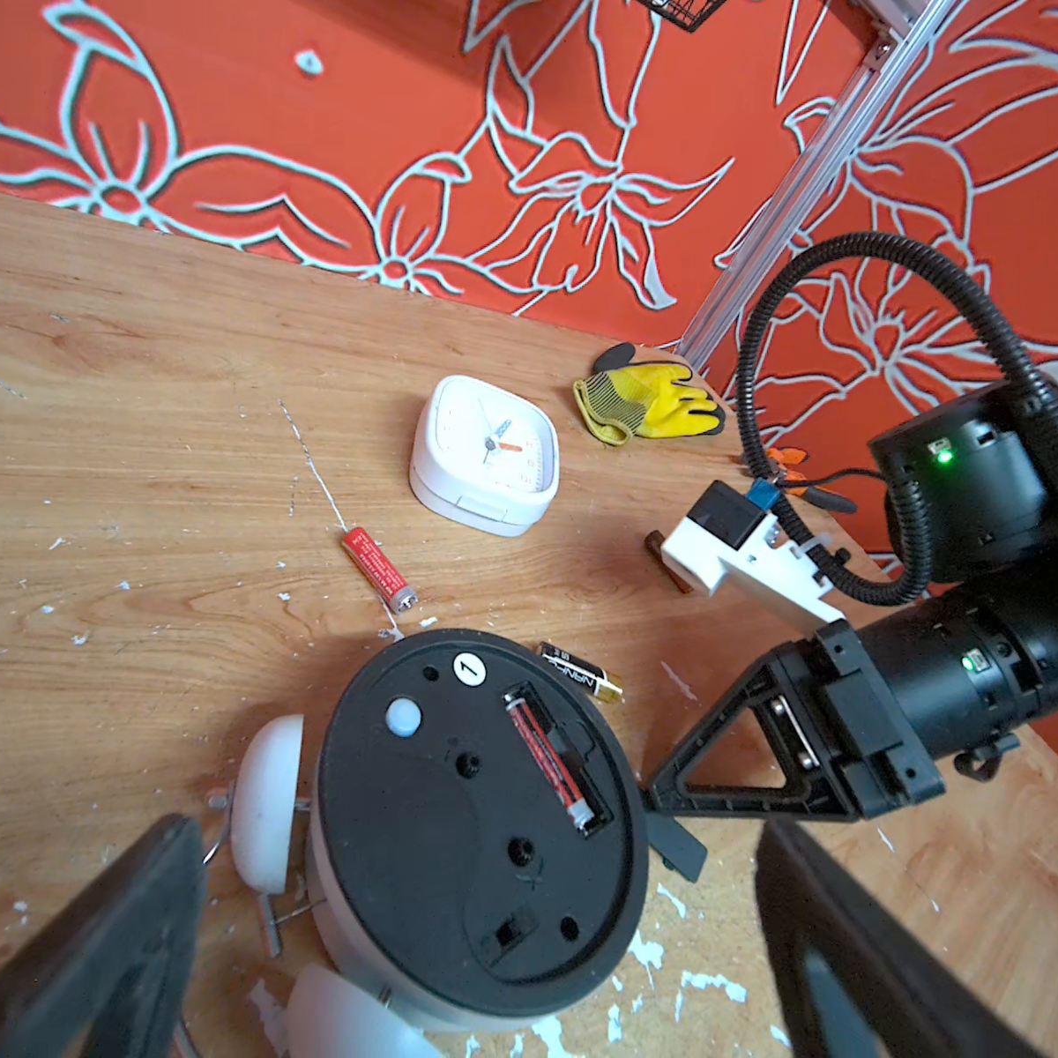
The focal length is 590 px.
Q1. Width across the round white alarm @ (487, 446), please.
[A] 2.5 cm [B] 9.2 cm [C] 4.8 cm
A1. B

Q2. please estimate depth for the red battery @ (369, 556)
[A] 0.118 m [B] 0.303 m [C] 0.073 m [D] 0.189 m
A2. B

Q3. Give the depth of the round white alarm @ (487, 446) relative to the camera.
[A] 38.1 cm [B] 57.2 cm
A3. A

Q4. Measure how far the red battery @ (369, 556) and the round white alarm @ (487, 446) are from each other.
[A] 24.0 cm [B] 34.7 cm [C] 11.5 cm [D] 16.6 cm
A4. C

